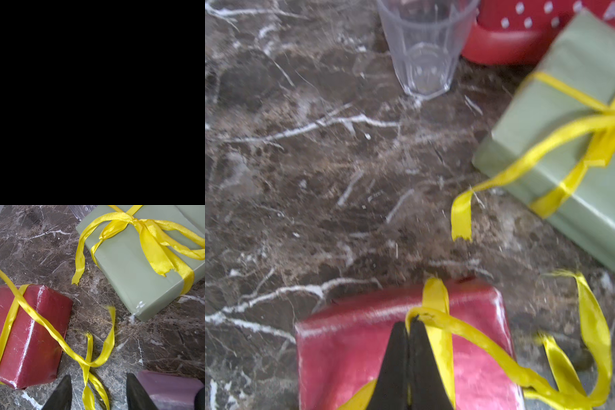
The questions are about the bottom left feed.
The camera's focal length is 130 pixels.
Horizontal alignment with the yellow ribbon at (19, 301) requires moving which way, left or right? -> left
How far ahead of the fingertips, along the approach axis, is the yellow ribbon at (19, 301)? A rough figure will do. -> 4 inches
